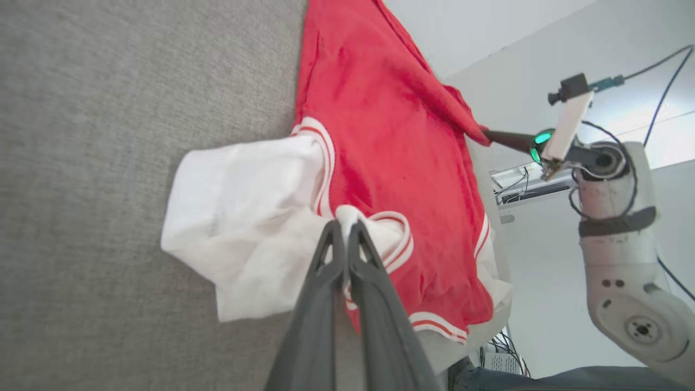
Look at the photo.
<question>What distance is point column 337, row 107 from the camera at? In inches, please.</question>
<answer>7.6 inches.</answer>
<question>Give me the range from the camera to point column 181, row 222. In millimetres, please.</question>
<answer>109 millimetres.</answer>
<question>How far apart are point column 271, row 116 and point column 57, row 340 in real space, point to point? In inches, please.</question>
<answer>4.9 inches.</answer>
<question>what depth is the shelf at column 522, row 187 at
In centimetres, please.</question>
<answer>122.9 centimetres.</answer>
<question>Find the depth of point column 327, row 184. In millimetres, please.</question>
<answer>161 millimetres.</answer>
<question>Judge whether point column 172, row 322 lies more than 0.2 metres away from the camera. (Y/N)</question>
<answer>N.</answer>
